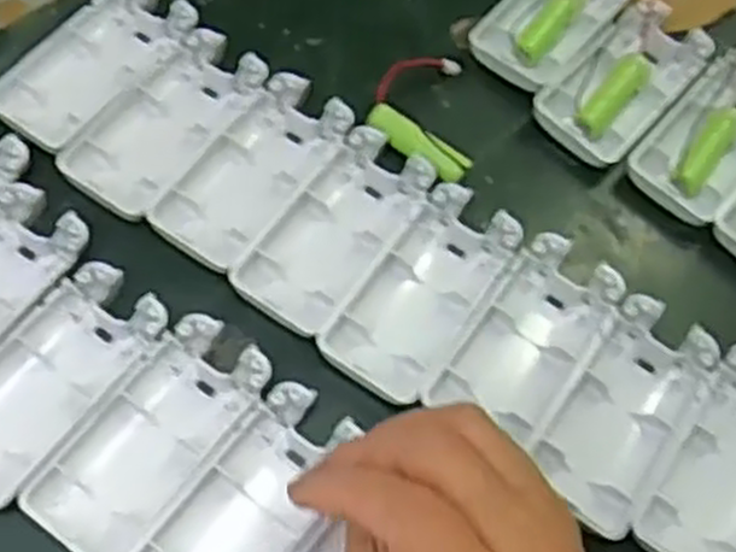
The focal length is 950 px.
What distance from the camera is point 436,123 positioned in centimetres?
43.1

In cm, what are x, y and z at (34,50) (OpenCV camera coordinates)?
(-14.8, -10.0, 42.2)

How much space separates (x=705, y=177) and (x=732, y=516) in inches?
5.69

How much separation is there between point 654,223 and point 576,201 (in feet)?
0.12

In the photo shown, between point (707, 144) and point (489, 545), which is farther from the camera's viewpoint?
point (707, 144)

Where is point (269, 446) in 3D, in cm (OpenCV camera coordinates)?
(-3.7, 6.4, 36.2)

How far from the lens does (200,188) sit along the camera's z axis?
40.6cm

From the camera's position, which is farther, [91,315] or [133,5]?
[133,5]

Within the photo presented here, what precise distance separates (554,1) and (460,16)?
4.5 centimetres

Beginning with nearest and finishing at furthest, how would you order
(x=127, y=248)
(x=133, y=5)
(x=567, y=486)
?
1. (x=567, y=486)
2. (x=127, y=248)
3. (x=133, y=5)

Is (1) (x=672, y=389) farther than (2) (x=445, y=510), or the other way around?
(1) (x=672, y=389)

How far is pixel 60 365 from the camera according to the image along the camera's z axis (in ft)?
1.22

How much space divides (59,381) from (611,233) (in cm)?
23.8

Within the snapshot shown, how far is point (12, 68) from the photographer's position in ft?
1.37

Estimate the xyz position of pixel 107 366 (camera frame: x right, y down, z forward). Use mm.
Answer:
(-102, 36, 376)

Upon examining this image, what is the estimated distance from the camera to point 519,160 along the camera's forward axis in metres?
0.42

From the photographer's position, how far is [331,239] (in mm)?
403

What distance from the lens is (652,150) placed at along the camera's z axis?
0.41 meters

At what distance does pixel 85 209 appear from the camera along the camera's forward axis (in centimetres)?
39.8

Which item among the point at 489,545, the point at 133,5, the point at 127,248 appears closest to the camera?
the point at 489,545

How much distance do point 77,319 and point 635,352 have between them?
22.4cm

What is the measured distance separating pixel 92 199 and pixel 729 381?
0.881 ft

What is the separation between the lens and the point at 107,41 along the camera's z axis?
1.442 ft
